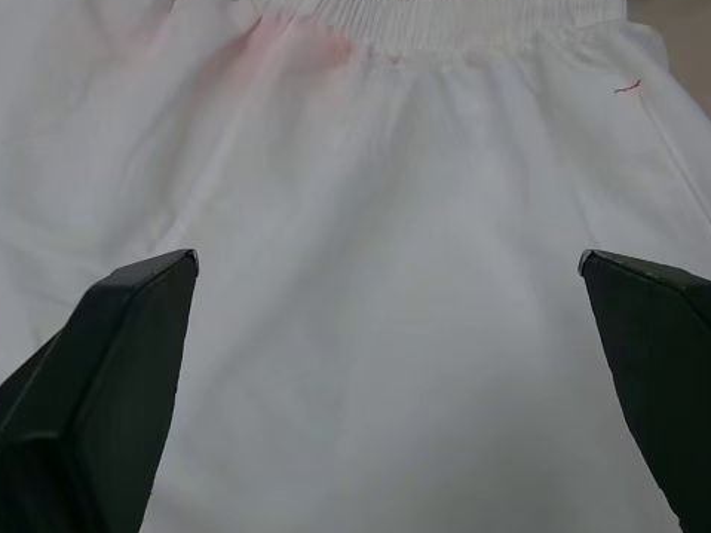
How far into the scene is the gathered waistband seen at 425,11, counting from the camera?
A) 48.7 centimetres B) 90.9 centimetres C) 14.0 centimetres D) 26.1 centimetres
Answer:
D)
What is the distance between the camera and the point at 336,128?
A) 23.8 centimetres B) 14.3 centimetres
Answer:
A)
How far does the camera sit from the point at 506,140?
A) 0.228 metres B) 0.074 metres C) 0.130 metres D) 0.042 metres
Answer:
A)
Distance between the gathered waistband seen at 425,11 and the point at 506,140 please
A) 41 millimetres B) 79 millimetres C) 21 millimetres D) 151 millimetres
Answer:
B)
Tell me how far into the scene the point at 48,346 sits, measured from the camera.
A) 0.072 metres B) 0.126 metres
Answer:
A)
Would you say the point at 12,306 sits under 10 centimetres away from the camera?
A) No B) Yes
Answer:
A)
